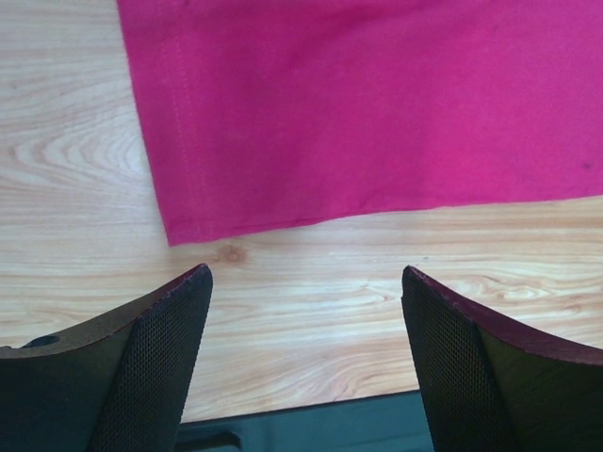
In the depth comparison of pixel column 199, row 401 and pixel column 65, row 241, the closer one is pixel column 65, row 241.
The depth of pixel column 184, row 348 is 12.0 cm.
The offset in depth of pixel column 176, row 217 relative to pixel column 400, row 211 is -2.9 cm.
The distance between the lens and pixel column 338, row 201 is 20.0 cm.
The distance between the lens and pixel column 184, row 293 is 12.0 cm.
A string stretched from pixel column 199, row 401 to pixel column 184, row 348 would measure 13.0 cm.
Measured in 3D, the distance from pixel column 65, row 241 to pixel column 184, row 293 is 9.6 cm.
